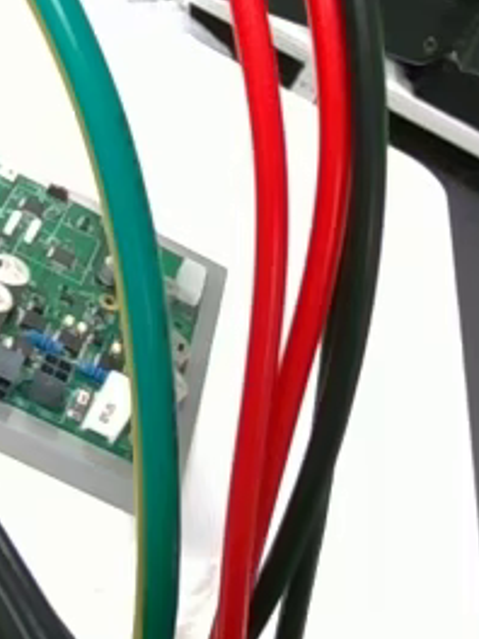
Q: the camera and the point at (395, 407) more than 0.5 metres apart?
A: yes
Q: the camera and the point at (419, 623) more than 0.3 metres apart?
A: yes
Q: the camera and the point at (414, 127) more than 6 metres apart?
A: no
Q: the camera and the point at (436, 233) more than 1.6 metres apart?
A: no
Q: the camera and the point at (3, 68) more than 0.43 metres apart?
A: yes
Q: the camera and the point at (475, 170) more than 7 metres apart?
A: no
